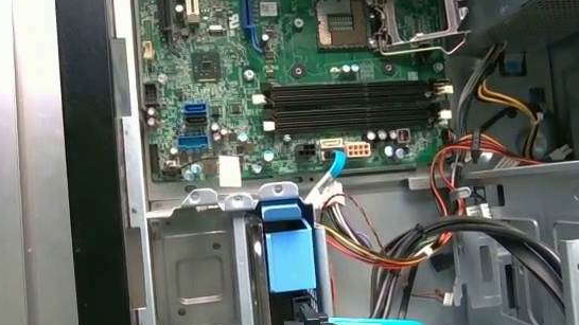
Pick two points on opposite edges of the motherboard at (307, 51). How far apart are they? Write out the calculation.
Actual span ≈ 24.1 cm
Endpoints: (141, 55), (440, 49)
Apparent span = √((440 − 141)² + (55 − 49)²) = 299 px
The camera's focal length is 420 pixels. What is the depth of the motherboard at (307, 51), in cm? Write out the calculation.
Depth = focal length × actual span ÷ apparent span = 420 × 24.1 ÷ 299 = 33.9 cm
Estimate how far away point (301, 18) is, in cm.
33.9
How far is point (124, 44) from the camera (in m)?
0.168
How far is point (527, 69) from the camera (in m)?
0.373
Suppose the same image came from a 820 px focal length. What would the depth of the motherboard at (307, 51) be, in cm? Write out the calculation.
Depth = focal length × actual span ÷ apparent span = 820 × 24.1 ÷ 299 = 66.1 cm
